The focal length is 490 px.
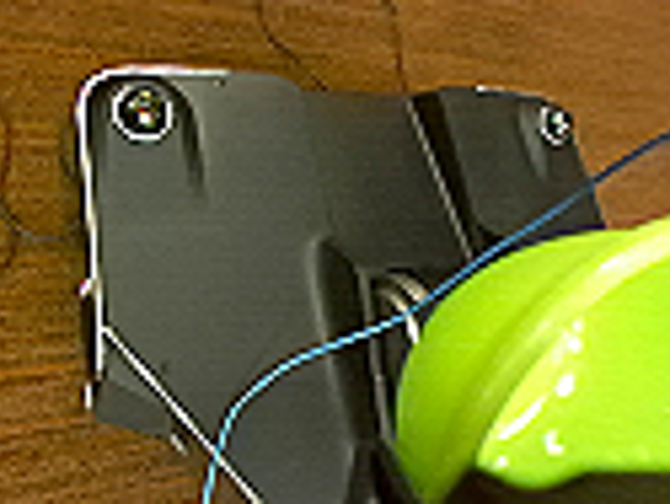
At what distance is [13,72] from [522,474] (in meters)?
0.625

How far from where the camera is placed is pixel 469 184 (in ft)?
1.952

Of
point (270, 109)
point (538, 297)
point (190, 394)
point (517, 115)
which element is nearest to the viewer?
point (538, 297)

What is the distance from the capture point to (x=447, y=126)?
612mm

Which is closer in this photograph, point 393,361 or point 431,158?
point 393,361

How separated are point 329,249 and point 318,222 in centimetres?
3.1

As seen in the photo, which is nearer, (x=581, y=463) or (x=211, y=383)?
(x=581, y=463)

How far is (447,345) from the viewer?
0.137 meters

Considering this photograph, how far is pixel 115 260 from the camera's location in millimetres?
408

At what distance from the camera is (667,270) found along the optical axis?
0.130m

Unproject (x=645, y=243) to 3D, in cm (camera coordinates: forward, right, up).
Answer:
(11.7, 7.3, 0.2)

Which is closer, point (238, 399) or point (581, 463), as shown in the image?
point (581, 463)

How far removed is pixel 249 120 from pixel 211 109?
0.127 ft

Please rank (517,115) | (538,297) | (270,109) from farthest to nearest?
(517,115) → (270,109) → (538,297)

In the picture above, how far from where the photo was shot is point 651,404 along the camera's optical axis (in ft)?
0.463

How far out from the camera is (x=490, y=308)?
13.1 cm

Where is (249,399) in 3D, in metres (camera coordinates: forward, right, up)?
(0.411, -0.073, -0.126)

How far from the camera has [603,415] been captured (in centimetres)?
14.4

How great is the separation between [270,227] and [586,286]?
37.5 cm

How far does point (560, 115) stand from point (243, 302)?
52.3 cm

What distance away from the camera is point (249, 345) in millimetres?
425

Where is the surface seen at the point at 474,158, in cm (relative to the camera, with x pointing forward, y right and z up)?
(61.2, 17.2, 11.7)

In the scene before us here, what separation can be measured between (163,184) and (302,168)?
0.460 feet
